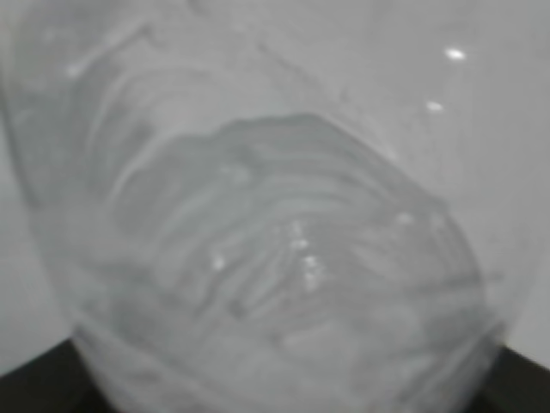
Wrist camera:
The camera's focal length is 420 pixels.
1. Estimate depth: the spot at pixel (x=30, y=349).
0.262 m
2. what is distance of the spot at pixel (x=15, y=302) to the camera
0.275 m
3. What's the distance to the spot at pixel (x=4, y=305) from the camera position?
0.271 m
